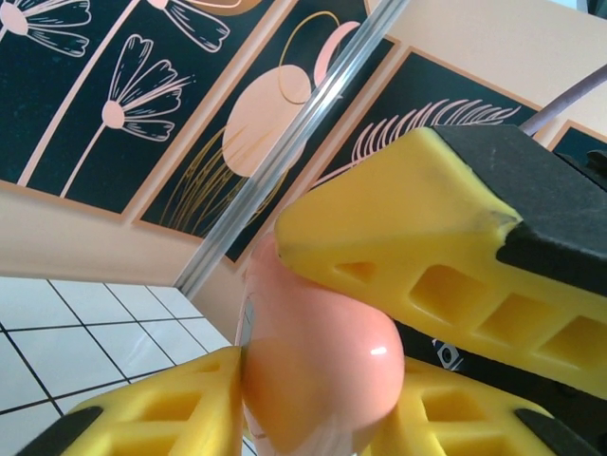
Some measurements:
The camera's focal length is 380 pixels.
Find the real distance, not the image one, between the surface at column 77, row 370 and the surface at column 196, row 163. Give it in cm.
Roughly 39 centimeters in a straight line.

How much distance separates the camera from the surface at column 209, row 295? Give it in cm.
86 centimeters, roughly.

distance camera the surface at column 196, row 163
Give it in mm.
Around 682 millimeters.

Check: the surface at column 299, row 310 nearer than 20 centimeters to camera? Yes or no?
Yes.

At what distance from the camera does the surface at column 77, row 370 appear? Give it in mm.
Approximately 418 millimeters.

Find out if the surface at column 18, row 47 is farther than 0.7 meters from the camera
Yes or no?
No.

